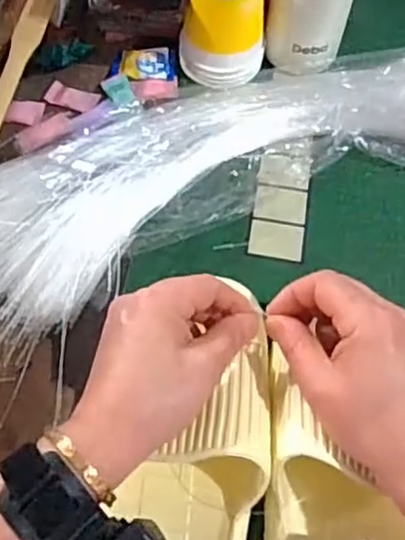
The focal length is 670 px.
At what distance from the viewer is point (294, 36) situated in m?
0.532

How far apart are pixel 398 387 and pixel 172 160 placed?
22.5 cm

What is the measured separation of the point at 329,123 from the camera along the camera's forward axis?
52.0 centimetres

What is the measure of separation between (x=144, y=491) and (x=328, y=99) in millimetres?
317

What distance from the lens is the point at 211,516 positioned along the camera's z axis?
0.397 metres

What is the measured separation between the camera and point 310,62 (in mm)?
546

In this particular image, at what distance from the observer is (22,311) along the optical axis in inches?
17.67

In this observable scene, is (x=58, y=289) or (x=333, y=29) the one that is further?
(x=333, y=29)

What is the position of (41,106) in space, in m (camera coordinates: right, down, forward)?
(-0.137, -0.139, 0.547)

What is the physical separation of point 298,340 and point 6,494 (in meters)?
0.174

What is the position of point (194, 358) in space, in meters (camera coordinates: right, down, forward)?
(-0.005, 0.046, 0.357)

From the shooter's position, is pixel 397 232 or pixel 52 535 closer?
pixel 52 535

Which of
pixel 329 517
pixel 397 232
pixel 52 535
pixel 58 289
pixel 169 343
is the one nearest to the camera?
pixel 52 535

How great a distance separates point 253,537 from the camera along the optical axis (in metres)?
0.408

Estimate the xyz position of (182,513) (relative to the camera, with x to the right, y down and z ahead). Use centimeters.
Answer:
(-1.3, 13.9, 40.2)

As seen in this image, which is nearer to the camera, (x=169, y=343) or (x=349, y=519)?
(x=169, y=343)

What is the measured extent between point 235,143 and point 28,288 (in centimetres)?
19.0

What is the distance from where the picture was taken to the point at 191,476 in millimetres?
409

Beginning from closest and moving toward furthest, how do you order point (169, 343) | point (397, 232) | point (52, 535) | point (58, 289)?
point (52, 535)
point (169, 343)
point (58, 289)
point (397, 232)

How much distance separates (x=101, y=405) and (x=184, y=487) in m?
0.093

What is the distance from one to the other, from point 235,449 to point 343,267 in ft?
0.595

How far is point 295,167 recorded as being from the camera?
52.2 centimetres

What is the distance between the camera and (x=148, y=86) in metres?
0.549
